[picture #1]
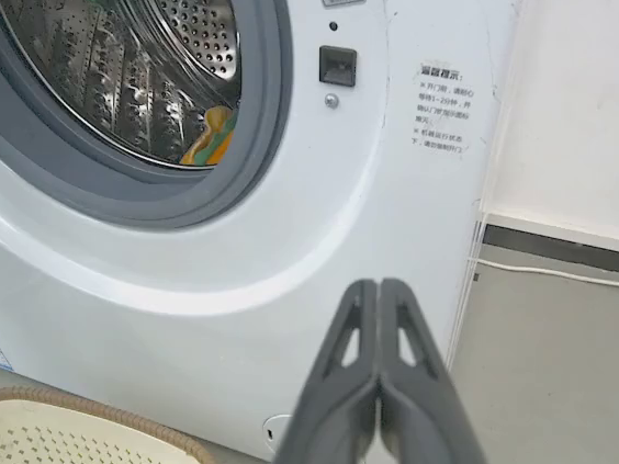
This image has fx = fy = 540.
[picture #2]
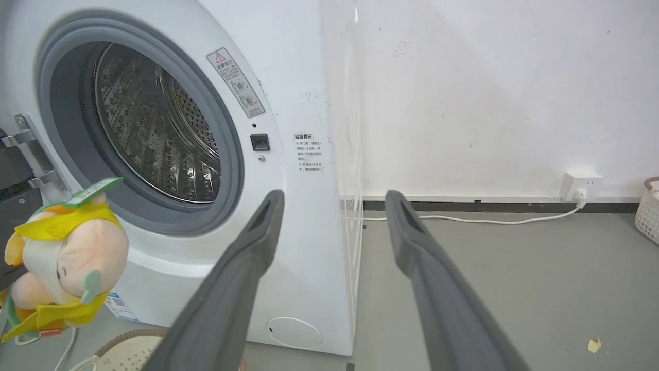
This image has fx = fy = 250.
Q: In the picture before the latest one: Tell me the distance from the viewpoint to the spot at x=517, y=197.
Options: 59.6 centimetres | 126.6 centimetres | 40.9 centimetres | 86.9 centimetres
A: 86.9 centimetres
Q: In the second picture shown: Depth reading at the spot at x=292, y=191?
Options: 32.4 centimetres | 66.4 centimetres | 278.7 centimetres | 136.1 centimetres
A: 32.4 centimetres
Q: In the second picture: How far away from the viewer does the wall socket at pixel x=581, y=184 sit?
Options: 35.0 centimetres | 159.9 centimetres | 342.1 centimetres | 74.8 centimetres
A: 74.8 centimetres
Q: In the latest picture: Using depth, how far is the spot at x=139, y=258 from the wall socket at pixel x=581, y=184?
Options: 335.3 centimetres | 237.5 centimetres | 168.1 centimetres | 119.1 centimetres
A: 119.1 centimetres
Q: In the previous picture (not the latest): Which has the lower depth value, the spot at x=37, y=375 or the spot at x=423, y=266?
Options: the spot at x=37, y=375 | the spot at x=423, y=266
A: the spot at x=423, y=266
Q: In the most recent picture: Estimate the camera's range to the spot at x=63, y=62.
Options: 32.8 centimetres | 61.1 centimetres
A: 32.8 centimetres
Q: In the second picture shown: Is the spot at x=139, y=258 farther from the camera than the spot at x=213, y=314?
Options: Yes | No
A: Yes
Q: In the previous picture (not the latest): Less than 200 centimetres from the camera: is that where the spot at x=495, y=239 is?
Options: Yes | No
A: Yes
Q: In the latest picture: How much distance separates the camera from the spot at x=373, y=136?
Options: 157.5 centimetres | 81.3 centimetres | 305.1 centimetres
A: 81.3 centimetres
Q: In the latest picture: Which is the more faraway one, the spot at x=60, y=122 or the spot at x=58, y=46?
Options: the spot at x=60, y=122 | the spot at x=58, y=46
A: the spot at x=60, y=122
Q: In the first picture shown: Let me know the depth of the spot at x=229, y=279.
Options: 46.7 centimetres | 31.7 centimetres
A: 46.7 centimetres
